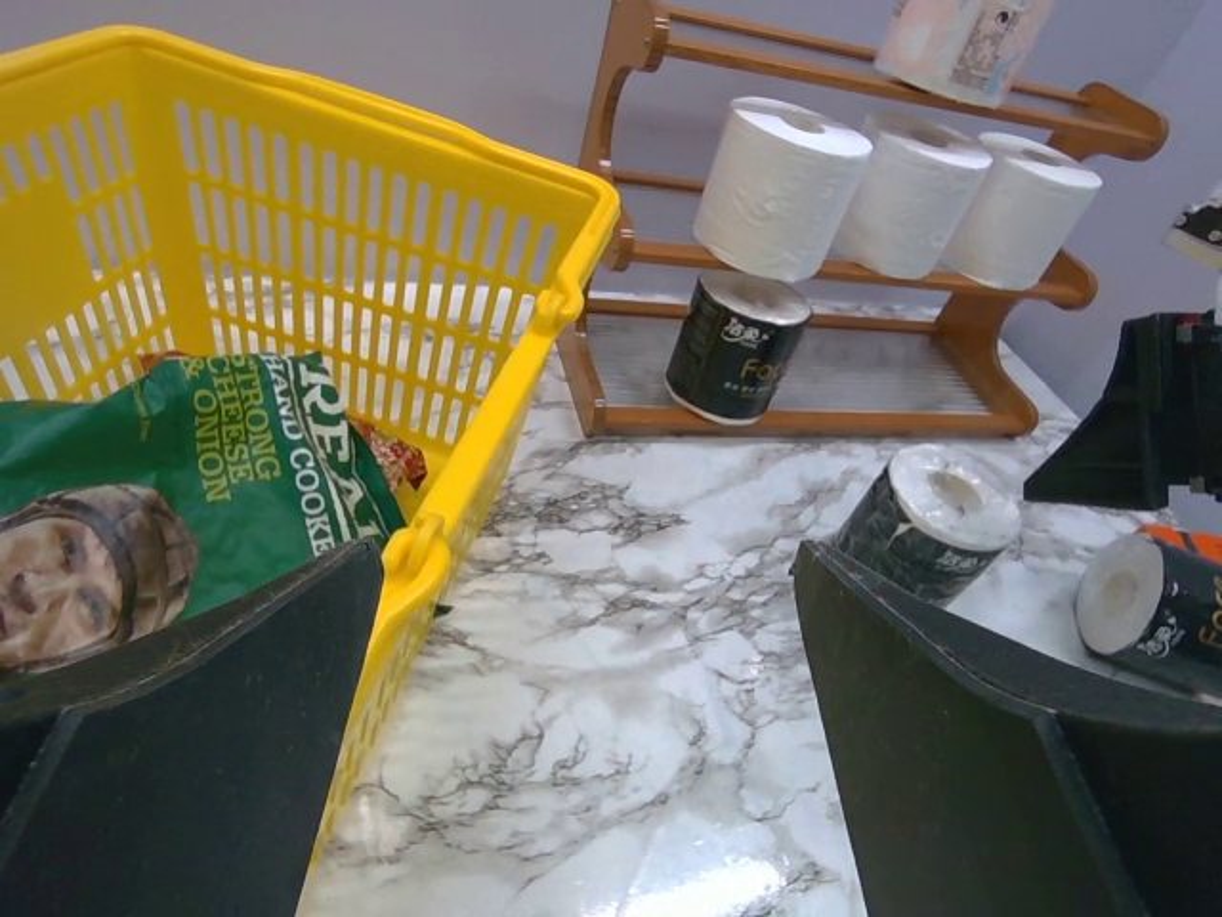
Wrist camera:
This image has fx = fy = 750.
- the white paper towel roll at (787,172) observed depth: 53.5 cm
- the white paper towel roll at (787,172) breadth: 10.5 cm
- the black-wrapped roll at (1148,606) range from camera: 54.8 cm
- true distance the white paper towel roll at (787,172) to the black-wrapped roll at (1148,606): 41.6 cm
